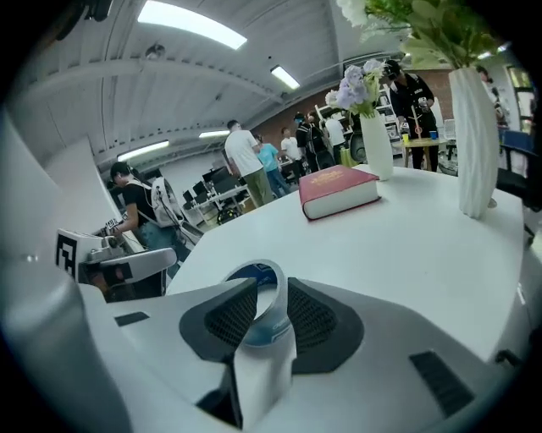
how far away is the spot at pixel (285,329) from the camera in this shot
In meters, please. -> 0.103 m
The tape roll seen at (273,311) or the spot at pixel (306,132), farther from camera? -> the spot at pixel (306,132)
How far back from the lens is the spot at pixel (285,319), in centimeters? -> 10.4 cm
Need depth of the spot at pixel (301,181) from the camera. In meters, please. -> 0.448 m
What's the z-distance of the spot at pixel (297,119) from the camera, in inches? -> 75.0 in
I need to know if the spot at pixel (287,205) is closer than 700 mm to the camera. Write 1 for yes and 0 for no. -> 1
